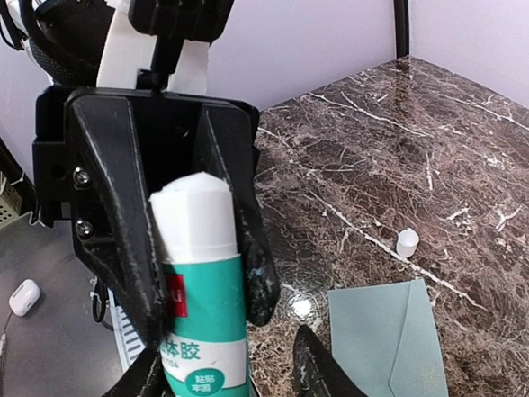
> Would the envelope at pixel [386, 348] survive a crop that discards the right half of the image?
no
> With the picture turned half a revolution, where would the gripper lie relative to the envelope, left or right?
right
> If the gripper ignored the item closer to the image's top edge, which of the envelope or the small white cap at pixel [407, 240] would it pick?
the envelope
